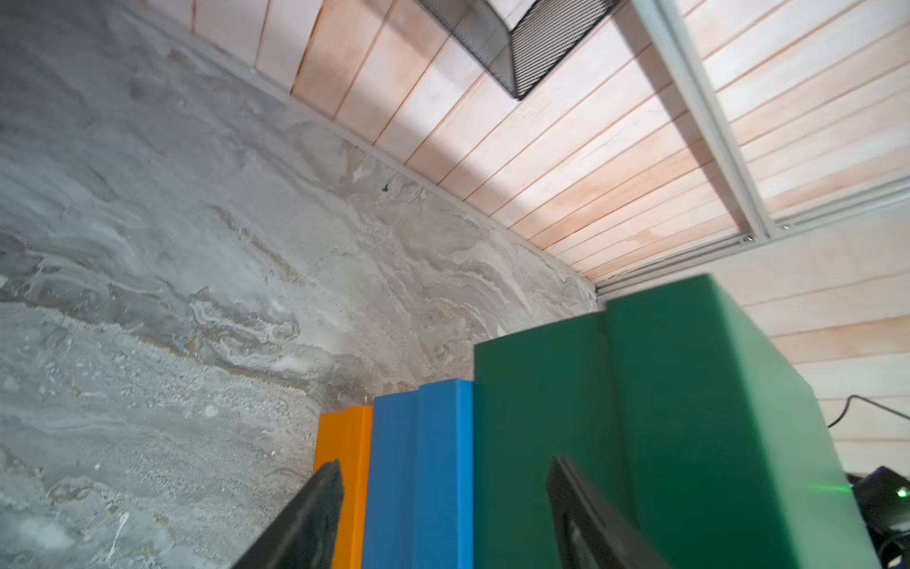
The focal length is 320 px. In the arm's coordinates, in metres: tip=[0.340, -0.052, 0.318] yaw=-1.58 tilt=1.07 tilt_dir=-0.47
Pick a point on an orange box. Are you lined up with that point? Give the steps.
Orange box: at (346, 429)
Where the gripper would land if lowered straight down: (252, 455)
Offset right in the image ≈ 0.057 m
Offset up in the image ≈ 0.021 m
Image right, in the arm's axes = (cos(yaw), sin(yaw)) = (cos(-1.58), sin(-1.58)) = (-0.009, -1.000)
Image up, in the arm's axes = (-sin(yaw), cos(yaw)) = (1.000, -0.009)
Move = offset right × image right + offset up × image up = 0.057 × (-0.009, -1.000) + 0.021 × (1.000, -0.009) = (0.020, -0.057) m
New position = tip + move = (0.340, -0.052) + (0.020, -0.057) = (0.360, -0.109) m
Length of the move = √(0.020² + (-0.057)²) = 0.060 m
Lined up (within 0.02 m)? 0.060 ≥ 0.02, so no
